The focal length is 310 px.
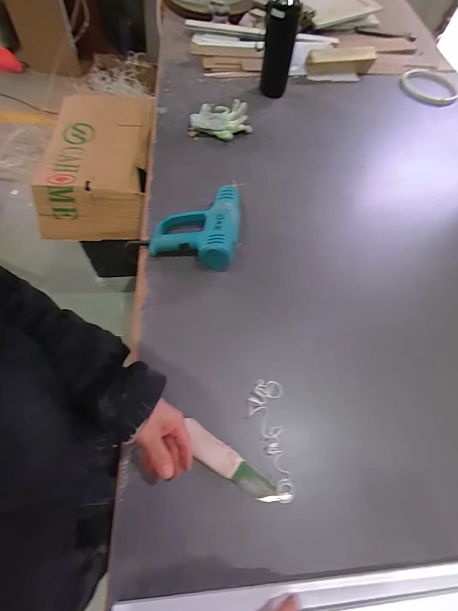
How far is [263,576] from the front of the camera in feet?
1.543

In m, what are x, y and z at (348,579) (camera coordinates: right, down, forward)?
(0.176, 0.404, 0.468)

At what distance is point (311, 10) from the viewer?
1303 mm

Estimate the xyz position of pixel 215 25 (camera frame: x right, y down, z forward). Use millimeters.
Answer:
(-49, -1035, 1136)

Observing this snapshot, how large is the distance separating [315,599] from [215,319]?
468mm

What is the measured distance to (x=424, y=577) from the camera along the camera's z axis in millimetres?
468

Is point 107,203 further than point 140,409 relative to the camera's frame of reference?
Yes

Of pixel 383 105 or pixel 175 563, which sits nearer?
pixel 175 563

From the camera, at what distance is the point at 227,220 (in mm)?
676

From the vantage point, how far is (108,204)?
1.075 meters

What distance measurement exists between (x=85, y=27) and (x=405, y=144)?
5.829ft

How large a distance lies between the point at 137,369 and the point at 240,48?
1.213 meters

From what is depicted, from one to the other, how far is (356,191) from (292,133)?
0.267 m

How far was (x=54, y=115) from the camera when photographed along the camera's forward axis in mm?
1724

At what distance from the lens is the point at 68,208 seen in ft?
3.531

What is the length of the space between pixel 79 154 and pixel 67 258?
573 mm

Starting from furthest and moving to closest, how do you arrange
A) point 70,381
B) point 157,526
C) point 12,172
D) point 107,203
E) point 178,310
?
1. point 12,172
2. point 107,203
3. point 178,310
4. point 157,526
5. point 70,381

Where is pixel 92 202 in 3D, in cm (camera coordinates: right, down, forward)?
(-47.1, -35.5, 107.6)

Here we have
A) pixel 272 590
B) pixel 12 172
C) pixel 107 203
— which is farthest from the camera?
pixel 12 172

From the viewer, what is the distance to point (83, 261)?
152.9 centimetres

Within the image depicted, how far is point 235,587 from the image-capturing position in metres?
0.462

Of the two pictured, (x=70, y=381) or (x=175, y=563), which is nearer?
(x=70, y=381)
